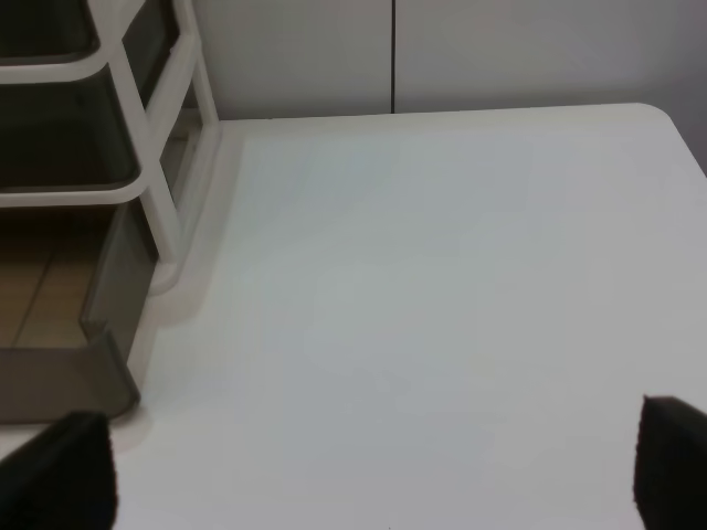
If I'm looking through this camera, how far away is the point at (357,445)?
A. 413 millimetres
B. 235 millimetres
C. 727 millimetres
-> A
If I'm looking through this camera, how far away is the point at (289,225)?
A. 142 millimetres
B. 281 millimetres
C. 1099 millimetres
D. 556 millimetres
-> D
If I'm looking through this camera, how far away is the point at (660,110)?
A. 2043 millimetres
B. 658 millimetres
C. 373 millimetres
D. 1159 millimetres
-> B
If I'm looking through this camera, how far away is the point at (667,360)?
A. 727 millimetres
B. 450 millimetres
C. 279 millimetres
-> B
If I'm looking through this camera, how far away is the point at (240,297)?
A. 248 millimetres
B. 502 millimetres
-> B
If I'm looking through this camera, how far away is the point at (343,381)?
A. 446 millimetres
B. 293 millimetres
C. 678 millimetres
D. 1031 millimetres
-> A
